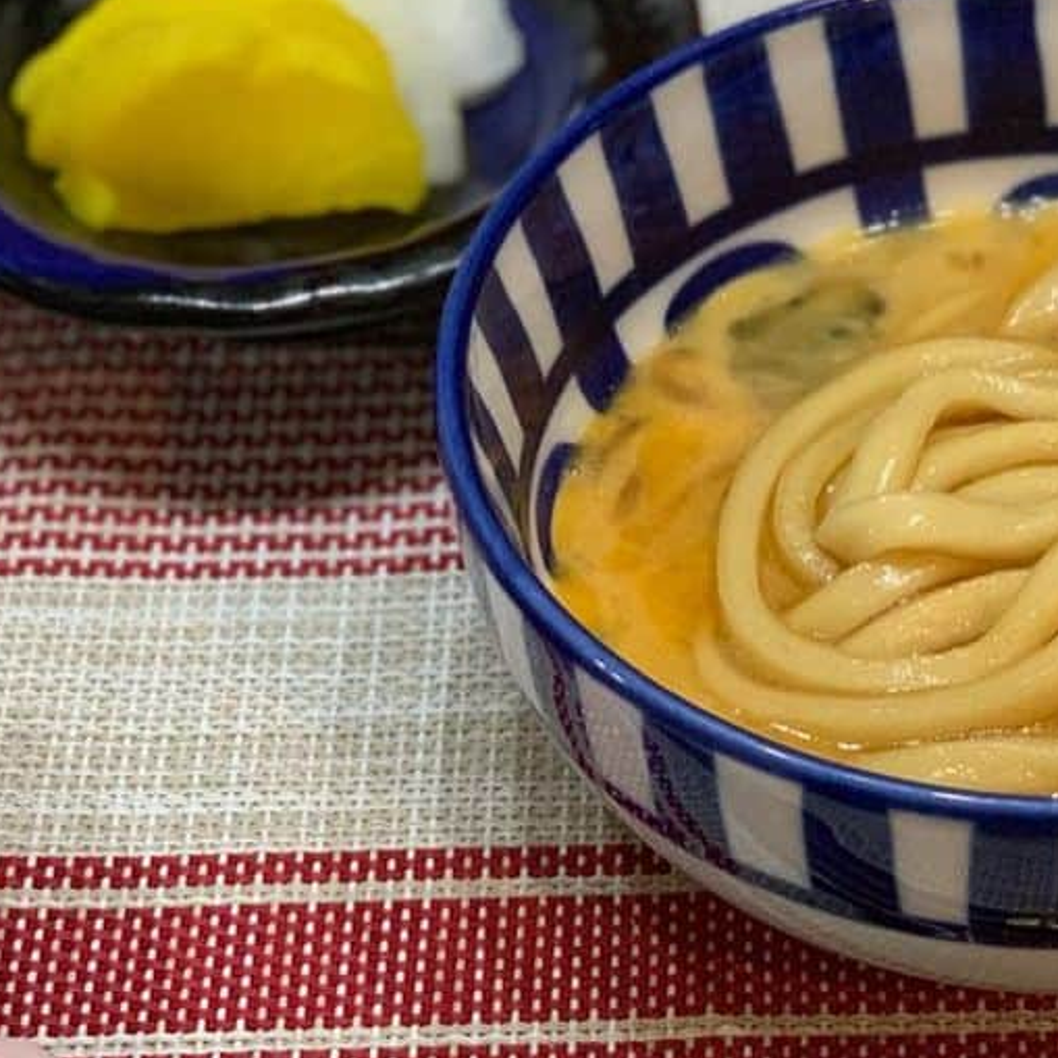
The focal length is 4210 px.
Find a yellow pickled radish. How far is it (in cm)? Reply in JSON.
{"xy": [219, 107], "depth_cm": 56.3}
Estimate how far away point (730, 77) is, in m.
0.526
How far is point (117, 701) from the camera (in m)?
0.529
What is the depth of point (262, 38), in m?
0.569
